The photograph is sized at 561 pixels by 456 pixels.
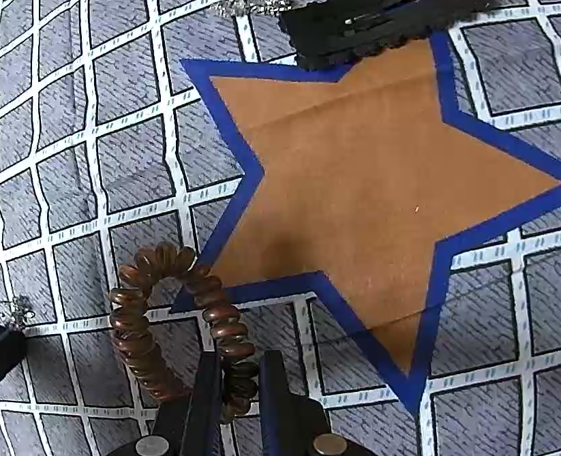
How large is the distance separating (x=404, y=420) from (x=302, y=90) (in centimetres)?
12.6

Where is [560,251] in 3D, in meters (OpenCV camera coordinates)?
(0.099, 0.006, 0.124)

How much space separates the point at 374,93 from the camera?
0.14 metres

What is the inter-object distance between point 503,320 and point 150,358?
0.12 metres

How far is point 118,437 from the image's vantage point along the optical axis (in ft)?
0.56

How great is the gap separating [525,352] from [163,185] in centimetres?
15.3

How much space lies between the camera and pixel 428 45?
0.452 feet

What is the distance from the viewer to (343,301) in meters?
0.14

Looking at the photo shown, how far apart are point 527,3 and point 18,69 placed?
256 mm

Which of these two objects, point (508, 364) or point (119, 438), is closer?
point (508, 364)

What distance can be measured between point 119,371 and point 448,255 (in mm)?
144

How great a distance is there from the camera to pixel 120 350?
122 mm

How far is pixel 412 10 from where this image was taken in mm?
136

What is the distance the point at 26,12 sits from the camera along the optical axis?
0.646ft

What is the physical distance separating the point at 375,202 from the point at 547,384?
9.3 cm

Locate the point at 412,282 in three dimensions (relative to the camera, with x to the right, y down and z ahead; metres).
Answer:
(0.045, 0.018, 0.138)

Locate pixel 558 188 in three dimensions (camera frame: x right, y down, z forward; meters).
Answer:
(0.099, -0.016, 0.124)

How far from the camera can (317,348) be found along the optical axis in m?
0.15

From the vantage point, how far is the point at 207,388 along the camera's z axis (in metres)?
0.10

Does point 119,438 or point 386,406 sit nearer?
point 386,406

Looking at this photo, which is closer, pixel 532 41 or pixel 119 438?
pixel 532 41
